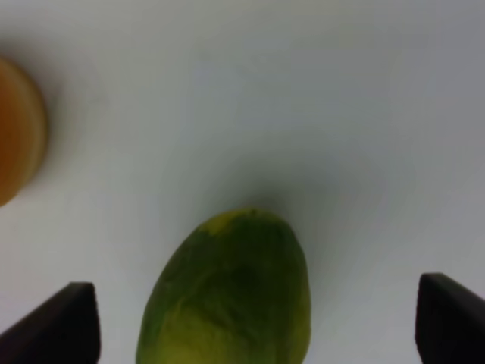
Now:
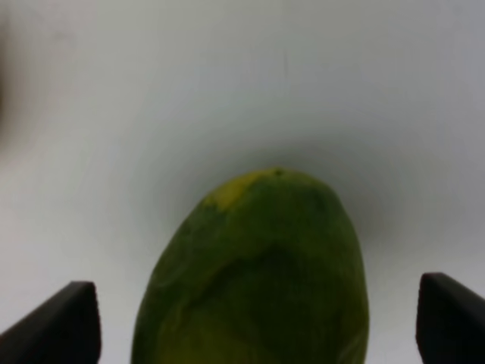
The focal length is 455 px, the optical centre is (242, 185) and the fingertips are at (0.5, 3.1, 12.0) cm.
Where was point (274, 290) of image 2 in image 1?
[240, 294]
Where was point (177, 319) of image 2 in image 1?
[177, 310]
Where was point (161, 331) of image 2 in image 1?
[164, 319]
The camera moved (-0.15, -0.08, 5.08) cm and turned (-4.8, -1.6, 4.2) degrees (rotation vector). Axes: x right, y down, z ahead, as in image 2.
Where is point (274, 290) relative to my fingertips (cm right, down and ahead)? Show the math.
In image 1: (240, 294)
Lens distortion: small
With the camera's turn undone = (240, 294) rotated by (4.8, 1.6, -4.2) degrees = (259, 254)
Disparity in y = 254 − 290 = -36 px
Pixels from centre = 254 − 185 = 69 px
Depth = (focal length × move down − pixels from centre × move ahead) ÷ disparity = (455 × (-0.08) − 69 × 5.08) ÷ (-36) = (-36.4 − 350.52) ÷ (-36) = -386.92 ÷ (-36) = 10.7 cm
Right of the camera = (x − centre x) × depth ÷ focal length = (274 − 242) × 10.7 ÷ 455 = 0.8 cm
Down from the camera = (y − centre y) × depth ÷ focal length = (290 − 185) × 10.7 ÷ 455 = 2.5 cm
From the fingertips = (right, down, depth) − fingertips = (0.8, 2.5, 10.7) − (0.5, 3.1, 12.0) = (0.3, -0.6, -1.3) cm
Would the fingertips close on that exact spot? yes
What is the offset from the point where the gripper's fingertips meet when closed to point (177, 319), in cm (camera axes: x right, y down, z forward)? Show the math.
In image 1: (177, 310)
Lens distortion: small
With the camera's turn undone = (177, 310) rotated by (4.8, 1.6, -4.2) degrees = (199, 273)
Disparity in y = 273 − 319 = -46 px
Pixels from centre = 273 − 185 = 88 px
Depth = (focal length × move down − pixels from centre × move ahead) ÷ disparity = (455 × (-0.08) − 88 × 5.08) ÷ (-46) = (-36.4 − 447.04) ÷ (-46) = -483.44 ÷ (-46) = 10.5 cm
Right of the camera = (x − centre x) × depth ÷ focal length = (177 − 242) × 10.5 ÷ 455 = -1.5 cm
Down from the camera = (y − centre y) × depth ÷ focal length = (319 − 185) × 10.5 ÷ 455 = 3.1 cm
From the fingertips = (right, down, depth) − fingertips = (-1.5, 3.1, 10.5) − (0.5, 3.1, 12.0) = (-2.0, 0.0, -1.5) cm
Would the fingertips close on that exact spot? yes
